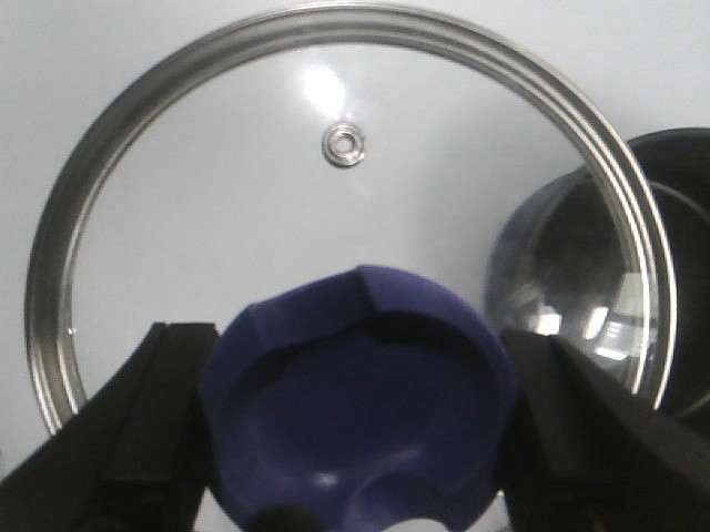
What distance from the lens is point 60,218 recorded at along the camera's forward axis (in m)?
0.15

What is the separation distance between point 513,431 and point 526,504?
1.1 cm

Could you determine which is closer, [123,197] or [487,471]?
[487,471]

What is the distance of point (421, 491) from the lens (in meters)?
0.09

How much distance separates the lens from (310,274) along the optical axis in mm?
332

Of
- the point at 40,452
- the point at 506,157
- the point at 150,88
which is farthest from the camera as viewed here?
the point at 506,157

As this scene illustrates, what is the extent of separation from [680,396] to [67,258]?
34.3 cm

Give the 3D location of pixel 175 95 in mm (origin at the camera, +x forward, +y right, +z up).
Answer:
(153, -51, 41)

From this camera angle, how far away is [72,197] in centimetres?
14.9

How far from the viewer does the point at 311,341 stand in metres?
0.09

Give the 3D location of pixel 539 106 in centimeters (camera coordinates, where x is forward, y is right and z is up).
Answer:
(16.7, 5.6, 4.1)

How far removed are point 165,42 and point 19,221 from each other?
0.14 metres

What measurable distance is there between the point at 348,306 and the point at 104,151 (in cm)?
10.0

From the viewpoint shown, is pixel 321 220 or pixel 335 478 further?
pixel 321 220

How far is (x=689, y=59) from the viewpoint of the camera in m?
0.33

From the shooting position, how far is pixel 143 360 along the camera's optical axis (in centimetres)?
9.3

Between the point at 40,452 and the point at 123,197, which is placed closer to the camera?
the point at 40,452

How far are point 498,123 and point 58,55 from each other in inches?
10.70

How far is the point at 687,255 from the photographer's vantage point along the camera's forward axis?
1.060ft

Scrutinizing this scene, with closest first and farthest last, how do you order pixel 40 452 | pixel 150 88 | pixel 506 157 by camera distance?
pixel 40 452 → pixel 150 88 → pixel 506 157

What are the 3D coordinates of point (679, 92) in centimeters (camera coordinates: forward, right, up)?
(32.5, 19.1, 8.8)

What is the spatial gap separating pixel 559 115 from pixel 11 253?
0.32 metres

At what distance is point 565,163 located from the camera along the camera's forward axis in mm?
330
